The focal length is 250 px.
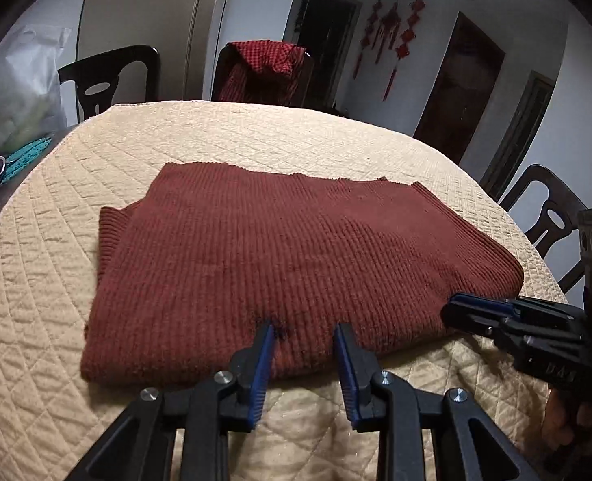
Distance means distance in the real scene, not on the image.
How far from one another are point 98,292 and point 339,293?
13.3 cm

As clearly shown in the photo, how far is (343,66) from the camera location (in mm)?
2927

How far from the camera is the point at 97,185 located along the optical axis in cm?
20.4

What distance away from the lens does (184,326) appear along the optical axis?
103 mm

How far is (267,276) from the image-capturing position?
13.2 centimetres

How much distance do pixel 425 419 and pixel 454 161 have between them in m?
3.414

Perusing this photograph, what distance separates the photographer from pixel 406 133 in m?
2.243

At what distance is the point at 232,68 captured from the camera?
827mm

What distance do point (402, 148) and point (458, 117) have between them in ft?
9.116

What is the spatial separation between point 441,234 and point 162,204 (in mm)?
242

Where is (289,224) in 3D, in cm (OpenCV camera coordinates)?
(-0.4, -1.1, 17.1)

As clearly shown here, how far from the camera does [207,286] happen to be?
122 millimetres

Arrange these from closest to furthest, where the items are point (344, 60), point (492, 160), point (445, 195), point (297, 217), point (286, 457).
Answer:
point (286, 457) → point (297, 217) → point (445, 195) → point (492, 160) → point (344, 60)

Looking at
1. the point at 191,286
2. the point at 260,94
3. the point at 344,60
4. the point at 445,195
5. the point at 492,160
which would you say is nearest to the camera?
the point at 191,286

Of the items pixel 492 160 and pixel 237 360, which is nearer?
pixel 237 360

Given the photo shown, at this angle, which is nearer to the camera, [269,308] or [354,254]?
[269,308]

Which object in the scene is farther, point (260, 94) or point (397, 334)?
point (260, 94)

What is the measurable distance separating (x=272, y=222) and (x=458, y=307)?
0.139 metres

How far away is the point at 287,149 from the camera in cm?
33.1

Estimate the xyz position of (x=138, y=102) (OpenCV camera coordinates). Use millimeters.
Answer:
(-464, -421, 544)

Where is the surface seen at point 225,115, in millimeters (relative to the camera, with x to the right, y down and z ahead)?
(-132, -235, 412)

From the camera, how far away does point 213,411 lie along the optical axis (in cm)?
5.7

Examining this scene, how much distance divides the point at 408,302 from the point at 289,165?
0.217 meters
